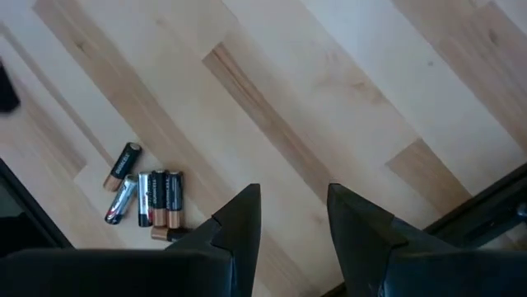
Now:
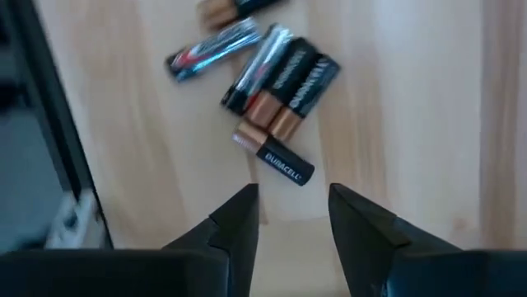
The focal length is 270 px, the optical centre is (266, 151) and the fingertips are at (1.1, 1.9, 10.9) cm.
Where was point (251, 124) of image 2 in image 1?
[157, 227]
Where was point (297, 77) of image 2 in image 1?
[162, 192]
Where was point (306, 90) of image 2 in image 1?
[168, 195]
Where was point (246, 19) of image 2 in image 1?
[125, 178]
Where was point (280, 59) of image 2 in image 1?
[150, 188]
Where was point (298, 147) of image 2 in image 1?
[192, 223]
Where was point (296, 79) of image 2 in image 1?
[162, 193]
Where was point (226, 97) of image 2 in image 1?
[139, 221]
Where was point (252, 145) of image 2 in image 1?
[163, 238]
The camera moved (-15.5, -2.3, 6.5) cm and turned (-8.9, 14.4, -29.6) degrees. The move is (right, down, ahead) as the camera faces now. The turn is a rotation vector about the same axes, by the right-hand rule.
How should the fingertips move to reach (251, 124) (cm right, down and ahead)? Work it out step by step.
Match in image 1: (157, 227)
Lens distortion: small
With the camera's turn undone = (157, 227) rotated by (8.9, -14.4, 29.6) degrees = (55, 102)
Disparity in x = 55 - 251 = -196 px
Pixels from centre = 55 - 266 = -211 px
Depth = (focal length * move right - pixels from centre * move ahead) / disparity = (270 * (-15.5) - (-211) * 6.5) / (-196) = (-4185 - (-1371.5)) / (-196) = -2813.5 / (-196) = 14.4 cm
Right of the camera = (x - centre x) * depth / focal length = (251 - 266) * 14.4 / 270 = -0.8 cm
Down from the camera = (y - centre y) * depth / focal length = (124 - 151) * 14.4 / 270 = -1.4 cm
From the fingertips = (right, down, depth) - fingertips = (-0.8, -1.4, 14.4) - (1.1, 1.9, 10.9) = (-1.9, -3.3, 3.5) cm
If I closed now, would that point be between the fingertips? no
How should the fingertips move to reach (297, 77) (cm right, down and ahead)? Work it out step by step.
Match in image 1: (162, 192)
Lens distortion: small
With the camera's turn undone = (162, 192) rotated by (8.9, -14.4, 29.6) degrees = (79, 70)
Disparity in x = 79 - 297 = -218 px
Pixels from centre = 79 - 266 = -187 px
Depth = (focal length * move right - pixels from centre * move ahead) / disparity = (270 * (-15.5) - (-187) * 6.5) / (-218) = (-4185 - (-1215.5)) / (-218) = -2969.5 / (-218) = 13.6 cm
Right of the camera = (x - centre x) * depth / focal length = (297 - 266) * 13.6 / 270 = 1.6 cm
Down from the camera = (y - centre y) * depth / focal length = (77 - 151) * 13.6 / 270 = -3.7 cm
From the fingertips = (right, down, depth) - fingertips = (1.6, -3.7, 13.6) - (1.1, 1.9, 10.9) = (0.5, -5.6, 2.7) cm
If I closed now, would that point be between the fingertips? no
